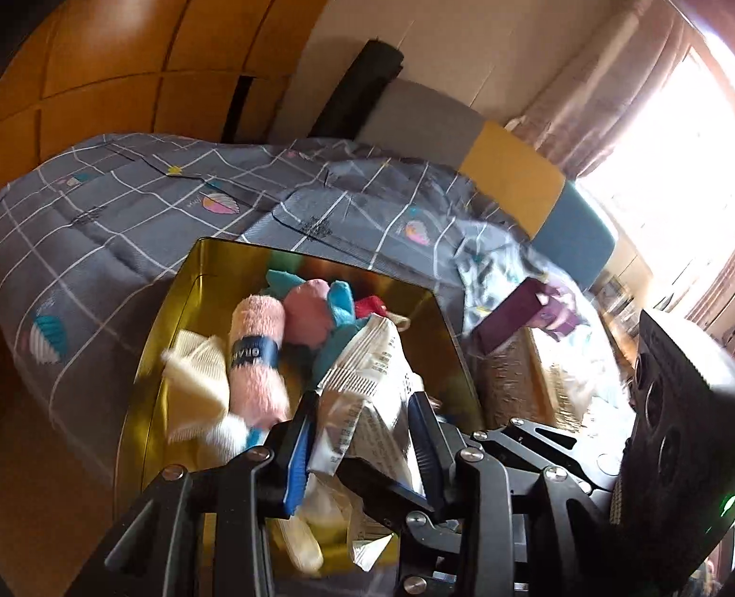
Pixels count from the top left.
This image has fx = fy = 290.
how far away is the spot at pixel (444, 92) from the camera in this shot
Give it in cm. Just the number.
99.0
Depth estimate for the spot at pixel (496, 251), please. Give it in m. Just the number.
0.682
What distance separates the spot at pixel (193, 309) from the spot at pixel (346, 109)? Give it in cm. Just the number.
103.1
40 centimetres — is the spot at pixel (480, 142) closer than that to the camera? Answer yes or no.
no
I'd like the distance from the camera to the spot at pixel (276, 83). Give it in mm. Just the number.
985
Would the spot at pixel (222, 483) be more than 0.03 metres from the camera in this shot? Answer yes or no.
yes
